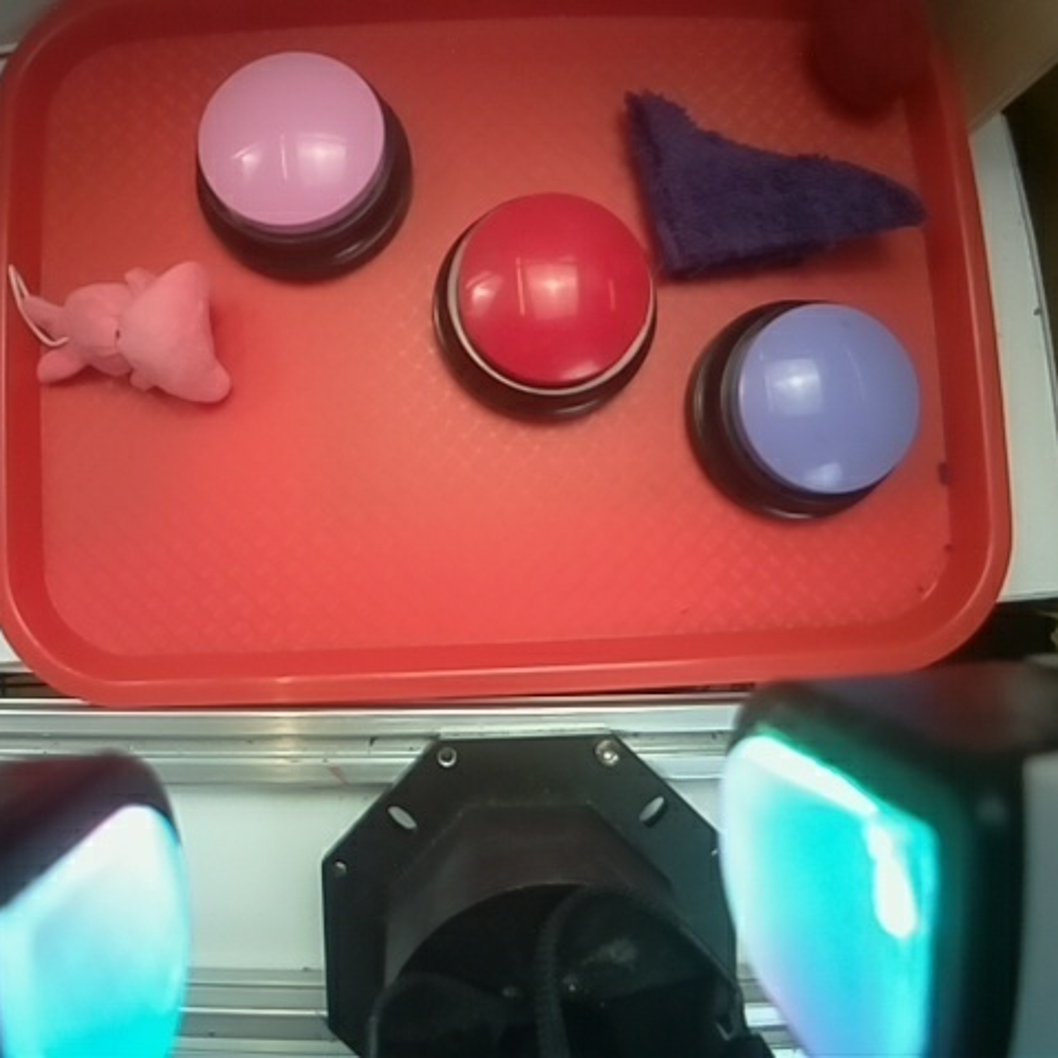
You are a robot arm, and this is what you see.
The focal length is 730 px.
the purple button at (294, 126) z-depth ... 26.2 cm
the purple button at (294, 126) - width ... 6.9 cm
